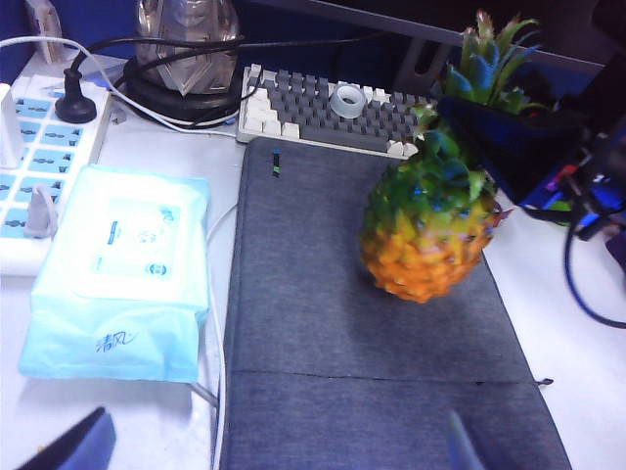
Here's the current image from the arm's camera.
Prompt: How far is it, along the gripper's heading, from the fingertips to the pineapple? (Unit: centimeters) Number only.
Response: 23.0

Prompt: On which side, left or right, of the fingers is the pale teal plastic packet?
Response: left

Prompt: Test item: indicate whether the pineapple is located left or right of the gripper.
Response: right

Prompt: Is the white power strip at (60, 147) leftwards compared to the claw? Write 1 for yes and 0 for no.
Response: 1

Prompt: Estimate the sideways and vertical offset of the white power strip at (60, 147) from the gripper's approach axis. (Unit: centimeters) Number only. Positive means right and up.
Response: [-25.0, -5.6]

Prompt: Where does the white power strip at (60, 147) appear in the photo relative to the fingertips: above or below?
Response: above

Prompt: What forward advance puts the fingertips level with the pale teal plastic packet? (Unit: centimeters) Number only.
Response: 19.4

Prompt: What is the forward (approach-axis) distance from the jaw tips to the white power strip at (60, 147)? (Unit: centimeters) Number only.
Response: 35.7

